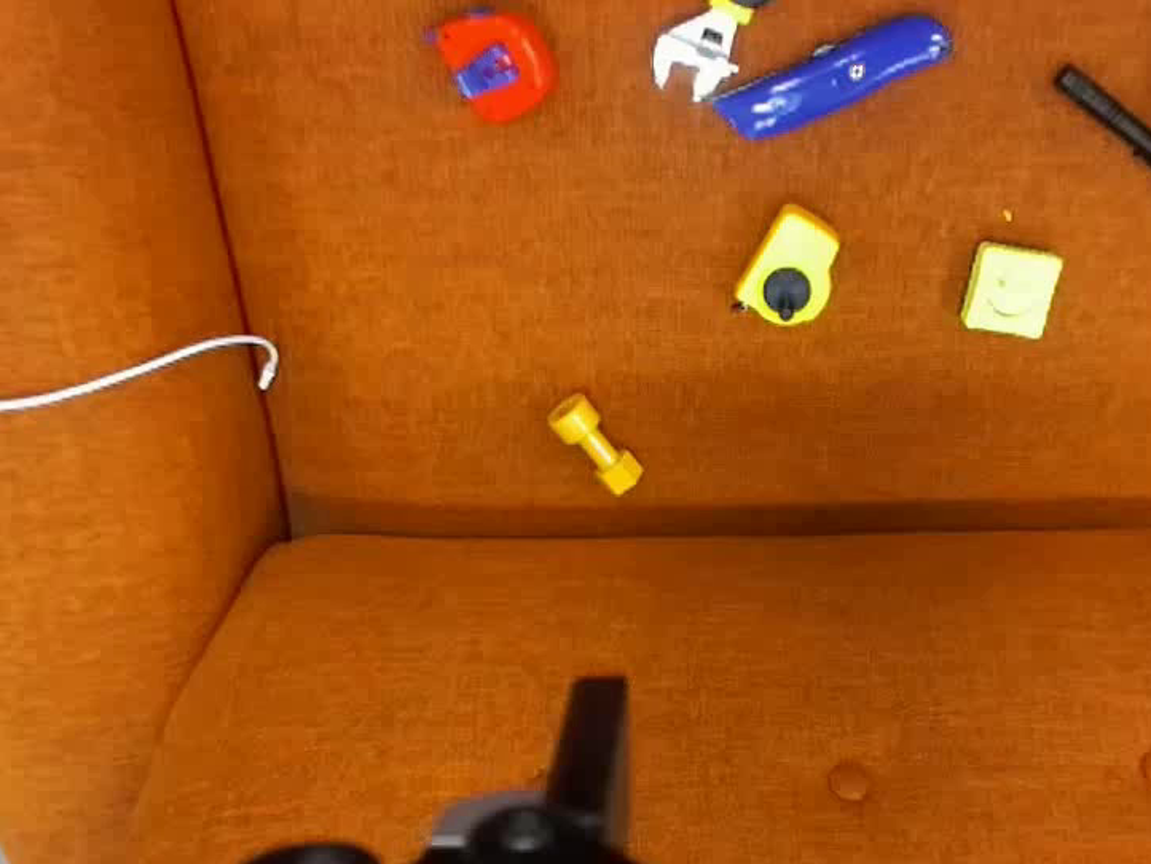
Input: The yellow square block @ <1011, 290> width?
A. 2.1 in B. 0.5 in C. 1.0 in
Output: A
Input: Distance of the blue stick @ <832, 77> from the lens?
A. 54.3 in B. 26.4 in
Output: B
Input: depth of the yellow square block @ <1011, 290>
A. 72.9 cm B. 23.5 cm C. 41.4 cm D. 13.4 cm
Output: A
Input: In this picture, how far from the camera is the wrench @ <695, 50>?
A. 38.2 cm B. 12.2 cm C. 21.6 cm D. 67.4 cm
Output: D
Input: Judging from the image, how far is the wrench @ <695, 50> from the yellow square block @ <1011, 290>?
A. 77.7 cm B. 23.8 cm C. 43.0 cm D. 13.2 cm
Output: B
